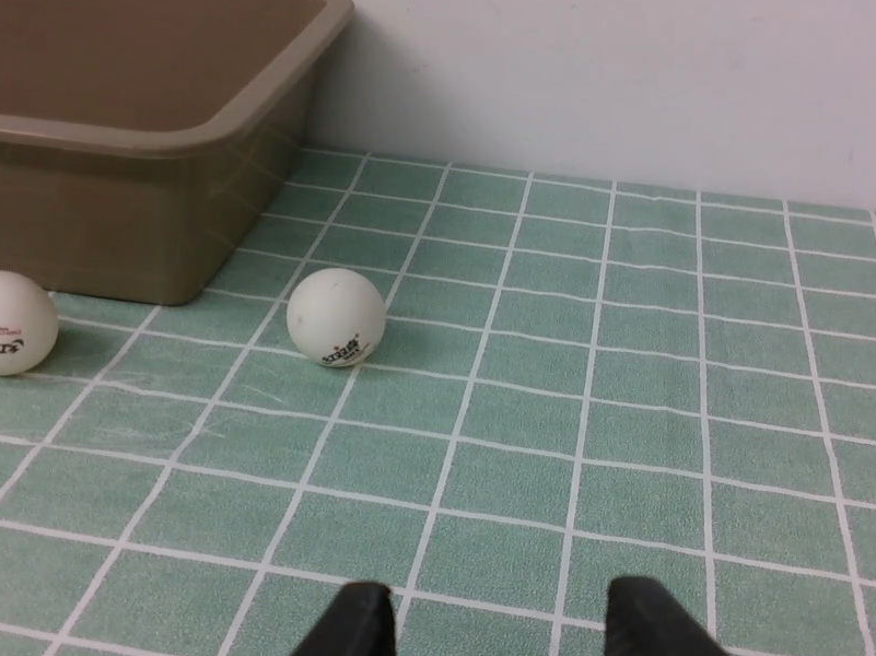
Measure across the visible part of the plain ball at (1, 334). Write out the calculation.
Real size ≈ 4.0 cm
Edges: (1, 271), (1, 375)
Size in pixels = 375 - 271 = 104 px
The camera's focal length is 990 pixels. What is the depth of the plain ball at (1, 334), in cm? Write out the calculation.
Distance from the camera = focal length · real size / size in pixels = 990 · 4.0 / 104 = 38.1 cm
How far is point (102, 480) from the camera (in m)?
0.35
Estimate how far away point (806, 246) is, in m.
0.53
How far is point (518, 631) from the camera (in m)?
0.31
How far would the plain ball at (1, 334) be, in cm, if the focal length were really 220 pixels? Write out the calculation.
Distance from the camera = focal length · real size / size in pixels = 220 · 4.0 / 104 = 8.5 cm
